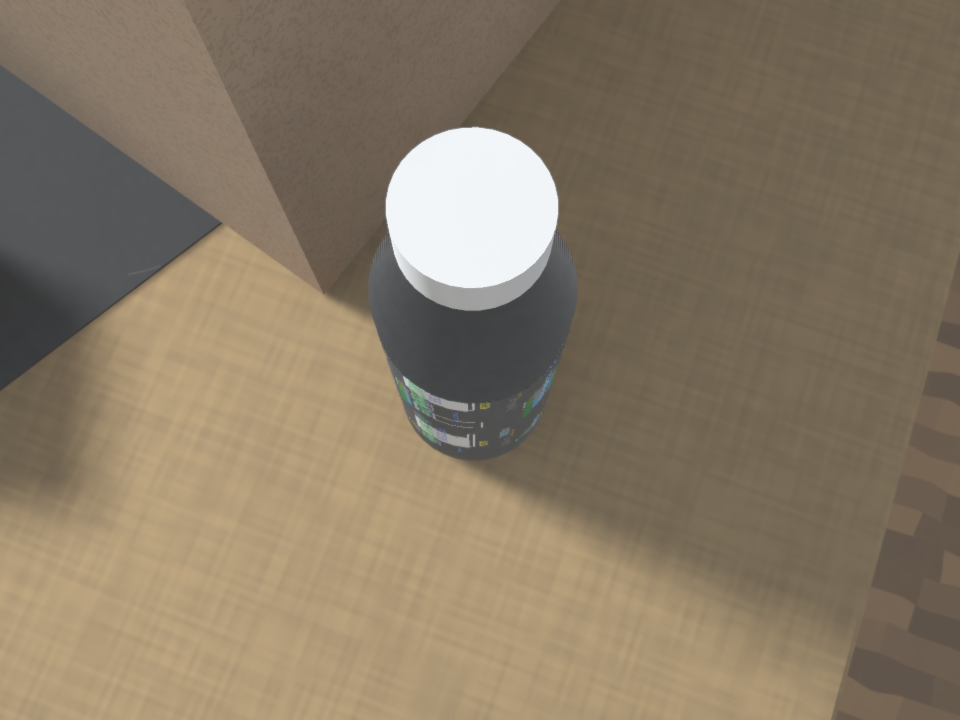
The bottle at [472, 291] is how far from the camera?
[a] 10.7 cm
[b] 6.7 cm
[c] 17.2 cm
c
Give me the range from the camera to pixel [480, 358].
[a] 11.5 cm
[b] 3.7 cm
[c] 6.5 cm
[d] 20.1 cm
d
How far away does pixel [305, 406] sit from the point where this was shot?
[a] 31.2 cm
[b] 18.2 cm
a
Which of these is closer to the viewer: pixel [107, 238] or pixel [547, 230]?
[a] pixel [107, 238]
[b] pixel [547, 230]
b
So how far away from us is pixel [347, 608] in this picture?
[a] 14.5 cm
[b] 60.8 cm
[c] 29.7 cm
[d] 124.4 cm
c
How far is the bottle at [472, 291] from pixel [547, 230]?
1.7 cm
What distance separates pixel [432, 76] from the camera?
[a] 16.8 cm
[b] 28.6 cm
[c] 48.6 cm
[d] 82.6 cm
b
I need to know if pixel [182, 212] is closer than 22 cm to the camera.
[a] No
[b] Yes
a
